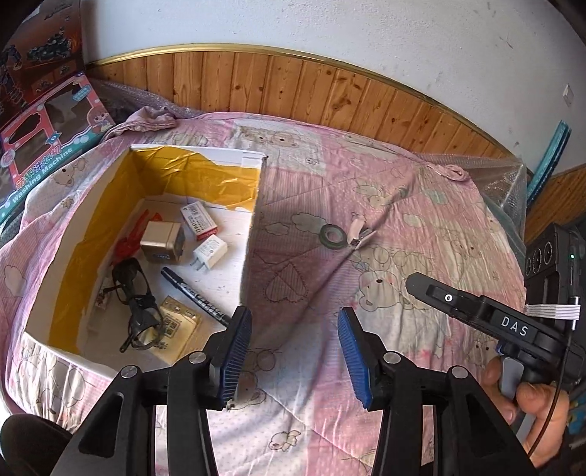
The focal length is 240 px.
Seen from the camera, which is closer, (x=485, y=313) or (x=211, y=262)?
(x=485, y=313)

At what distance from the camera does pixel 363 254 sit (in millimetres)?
401

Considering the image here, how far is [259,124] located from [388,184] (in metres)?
0.390

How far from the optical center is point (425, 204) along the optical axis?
558 mm

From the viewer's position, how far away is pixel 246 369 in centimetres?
25.0

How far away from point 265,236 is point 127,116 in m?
0.617

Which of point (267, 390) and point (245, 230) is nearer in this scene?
point (267, 390)

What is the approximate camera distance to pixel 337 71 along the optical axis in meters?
0.528

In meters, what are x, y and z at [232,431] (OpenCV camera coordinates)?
(-0.068, 0.215, 0.194)

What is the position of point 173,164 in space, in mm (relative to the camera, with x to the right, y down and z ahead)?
(-184, -116, 323)

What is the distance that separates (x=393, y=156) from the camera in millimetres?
688

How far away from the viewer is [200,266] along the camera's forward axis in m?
0.316

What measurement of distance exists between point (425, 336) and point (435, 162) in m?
0.668

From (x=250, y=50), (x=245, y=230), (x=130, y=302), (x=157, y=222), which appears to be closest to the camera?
(x=130, y=302)

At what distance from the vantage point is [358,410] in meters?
0.234

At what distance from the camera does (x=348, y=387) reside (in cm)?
25.3

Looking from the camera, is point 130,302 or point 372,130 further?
point 372,130

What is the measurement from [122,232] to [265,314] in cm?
26.6

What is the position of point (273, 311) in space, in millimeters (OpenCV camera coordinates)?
(-27, 98, 306)

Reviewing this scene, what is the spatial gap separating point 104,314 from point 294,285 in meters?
0.284

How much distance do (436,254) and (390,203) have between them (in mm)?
155

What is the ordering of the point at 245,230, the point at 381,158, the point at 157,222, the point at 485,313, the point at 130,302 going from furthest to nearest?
1. the point at 381,158
2. the point at 245,230
3. the point at 157,222
4. the point at 130,302
5. the point at 485,313

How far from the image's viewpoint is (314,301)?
1.071 ft
